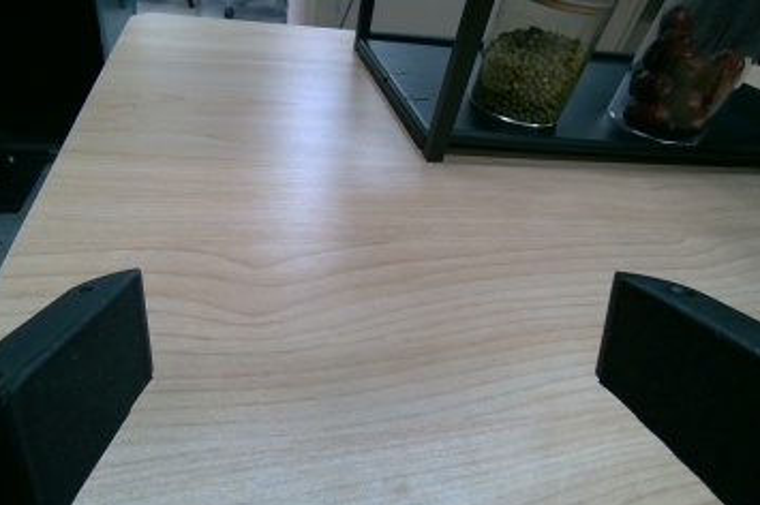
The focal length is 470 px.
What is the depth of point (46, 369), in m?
0.058
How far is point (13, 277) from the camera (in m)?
0.164
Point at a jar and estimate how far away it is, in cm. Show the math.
Position in the image: (709, 37)
Opposite edges: (651, 27), (736, 88)
Span in the image = sqrt((736 - 651)^2 + (88 - 27)^2) = 105 px
True span: about 6.7 cm
Depth = focal length * true span / span in the image = 470 * 6.7 / 105 = 30.0 cm
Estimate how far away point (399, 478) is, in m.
0.127
